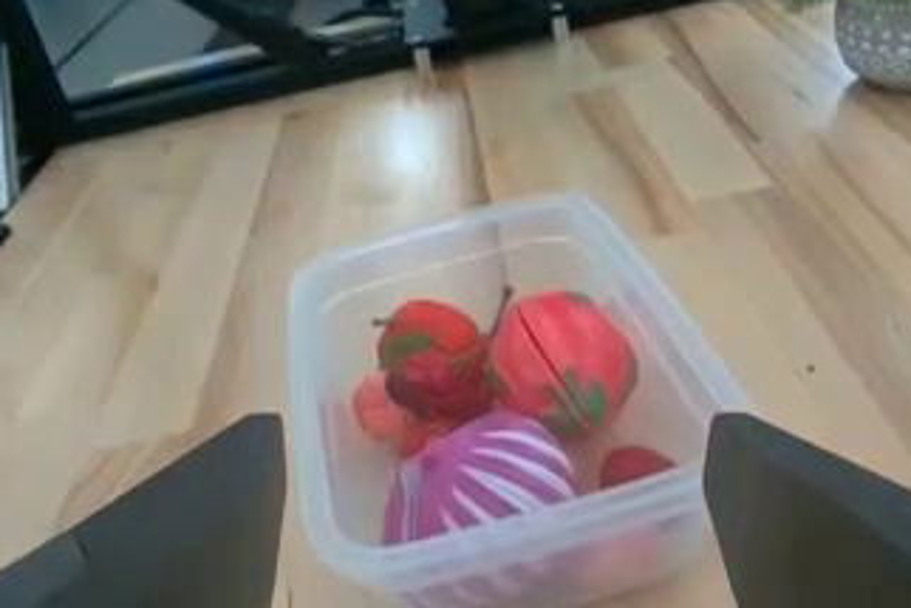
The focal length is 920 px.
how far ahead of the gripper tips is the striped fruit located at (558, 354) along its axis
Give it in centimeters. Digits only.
16.8
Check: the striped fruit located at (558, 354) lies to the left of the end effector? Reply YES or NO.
NO
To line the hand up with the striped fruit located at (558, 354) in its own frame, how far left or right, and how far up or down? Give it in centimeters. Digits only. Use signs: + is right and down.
(3.2, 6.6)
